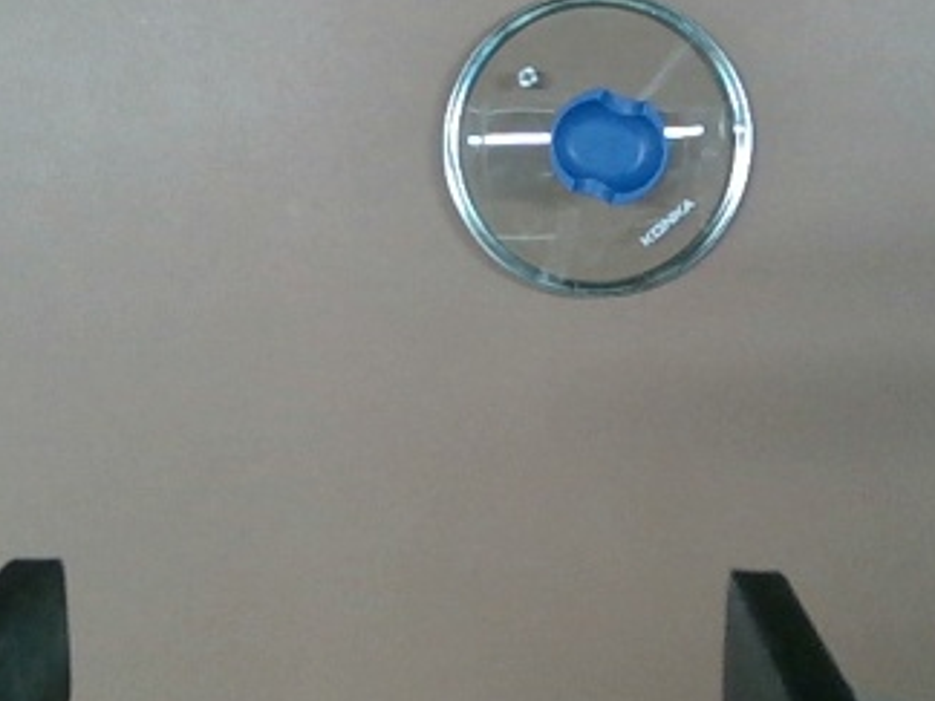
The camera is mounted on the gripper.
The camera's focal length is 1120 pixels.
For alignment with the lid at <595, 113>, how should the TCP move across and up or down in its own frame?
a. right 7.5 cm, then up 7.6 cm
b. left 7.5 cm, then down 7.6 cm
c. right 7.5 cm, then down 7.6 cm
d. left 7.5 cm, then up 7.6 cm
a.

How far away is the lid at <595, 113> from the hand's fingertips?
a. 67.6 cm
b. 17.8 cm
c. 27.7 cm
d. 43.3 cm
d.

